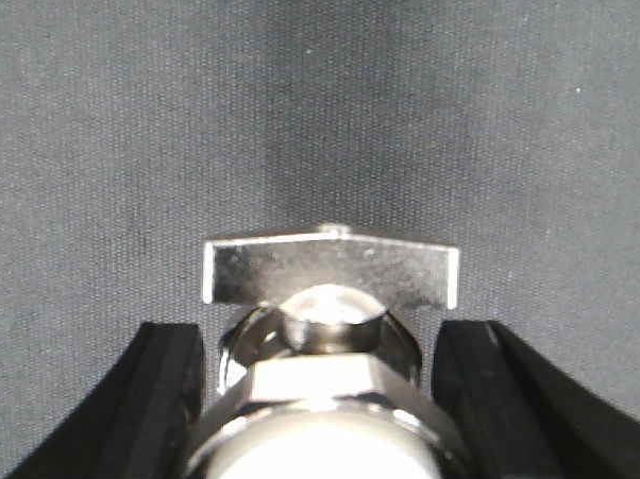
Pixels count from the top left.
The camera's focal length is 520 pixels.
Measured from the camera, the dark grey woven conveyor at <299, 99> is 8.2 inches away.
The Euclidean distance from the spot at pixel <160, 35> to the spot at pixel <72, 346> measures 5.1 inches.
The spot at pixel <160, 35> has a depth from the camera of 7.9 inches.
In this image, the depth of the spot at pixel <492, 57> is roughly 8.0 inches.
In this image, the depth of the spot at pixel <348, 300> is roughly 4.0 inches.
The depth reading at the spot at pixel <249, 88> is 8.1 inches.
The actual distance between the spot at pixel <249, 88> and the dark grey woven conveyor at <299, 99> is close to 0.8 inches.
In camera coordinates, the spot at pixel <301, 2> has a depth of 7.8 inches.
